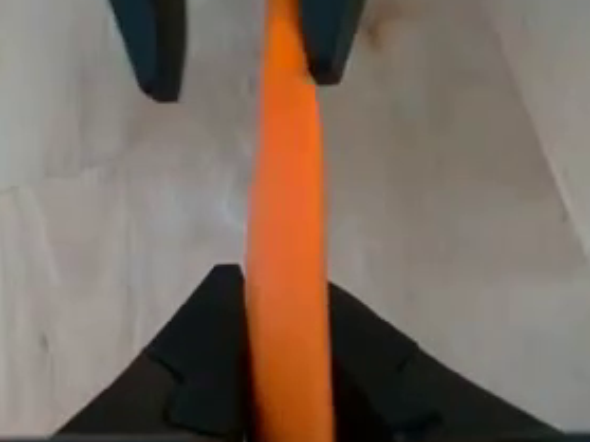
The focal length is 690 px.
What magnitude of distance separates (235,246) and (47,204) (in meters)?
0.058

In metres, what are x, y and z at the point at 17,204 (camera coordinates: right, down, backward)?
(-0.076, -0.004, -0.180)

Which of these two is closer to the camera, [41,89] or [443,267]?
[443,267]

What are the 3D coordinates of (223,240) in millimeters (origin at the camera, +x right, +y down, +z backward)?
(-17, 4, -157)

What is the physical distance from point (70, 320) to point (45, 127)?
0.062 metres

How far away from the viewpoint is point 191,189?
0.165 metres

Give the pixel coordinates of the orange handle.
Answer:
[282, 352]

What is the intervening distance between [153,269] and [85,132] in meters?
0.050

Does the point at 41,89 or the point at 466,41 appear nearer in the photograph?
the point at 466,41

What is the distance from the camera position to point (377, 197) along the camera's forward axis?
0.150 metres

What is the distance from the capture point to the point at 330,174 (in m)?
0.156

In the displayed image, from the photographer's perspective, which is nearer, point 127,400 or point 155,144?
point 127,400

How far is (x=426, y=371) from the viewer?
7.4cm

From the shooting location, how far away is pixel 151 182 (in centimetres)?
17.0

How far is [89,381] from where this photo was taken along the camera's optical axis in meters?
0.152

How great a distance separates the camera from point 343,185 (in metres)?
0.154

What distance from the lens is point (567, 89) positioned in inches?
5.83

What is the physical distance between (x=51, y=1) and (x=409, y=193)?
0.140 metres
